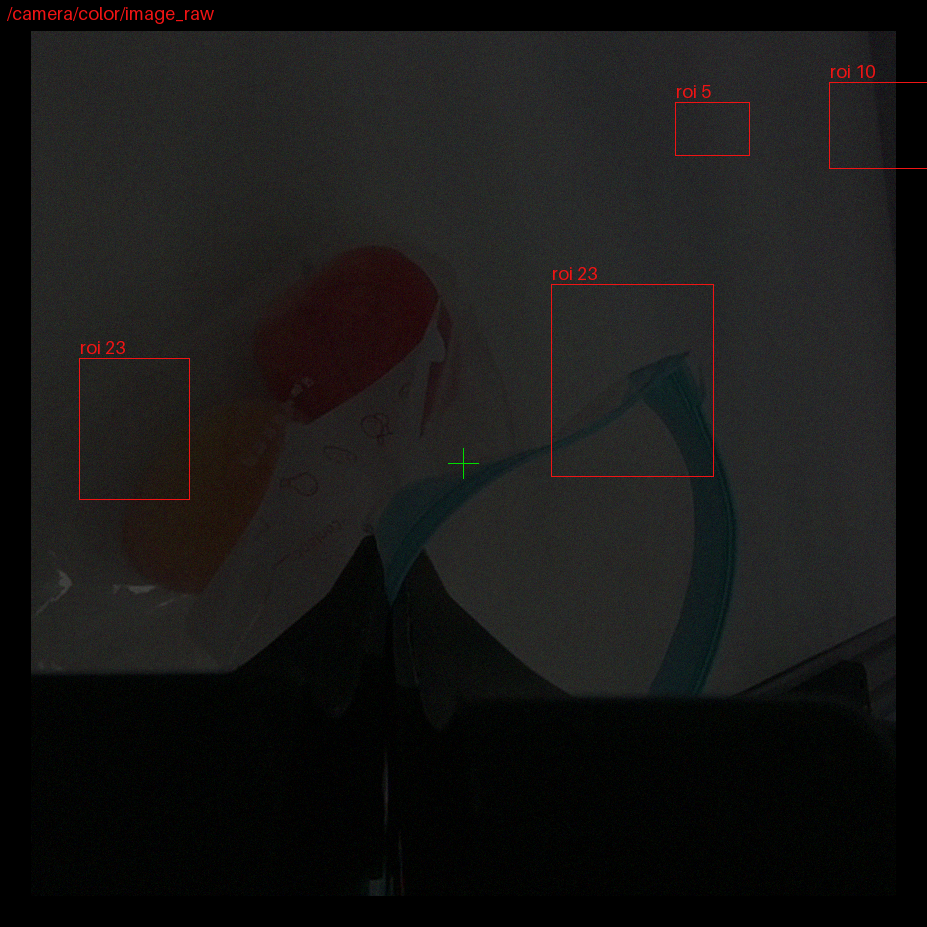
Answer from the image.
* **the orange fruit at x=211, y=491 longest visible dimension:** 0.068 metres.
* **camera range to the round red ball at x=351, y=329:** 0.220 metres.
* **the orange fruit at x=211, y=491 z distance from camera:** 0.211 metres.
